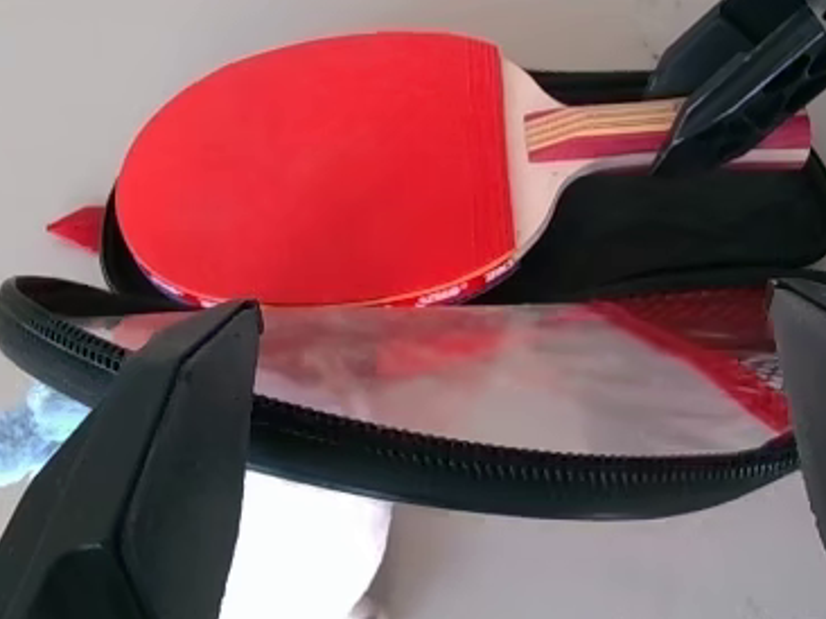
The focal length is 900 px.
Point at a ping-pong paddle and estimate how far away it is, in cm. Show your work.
Pixel: (375, 166)
Edge pixels: (122, 168), (621, 168)
Span in the image = 621 - 122 = 499 px
True span ≈ 19.3 cm
Distance from the camera = focal length · true span / span in the image = 900 · 19.3 / 499 = 34.8 cm
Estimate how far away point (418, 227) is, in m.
0.32
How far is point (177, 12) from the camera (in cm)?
44.9
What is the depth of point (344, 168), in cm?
33.9
